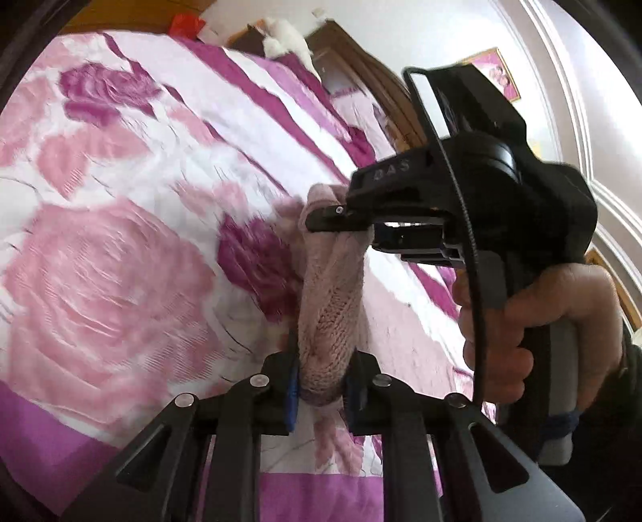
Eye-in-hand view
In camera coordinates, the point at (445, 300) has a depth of 81.3 cm.
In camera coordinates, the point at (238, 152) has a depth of 23.1 cm.
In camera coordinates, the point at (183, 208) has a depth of 14.1 cm.
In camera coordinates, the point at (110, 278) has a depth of 8.4 cm.
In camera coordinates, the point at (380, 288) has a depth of 38.9 cm.
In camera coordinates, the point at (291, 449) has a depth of 12.1 cm.
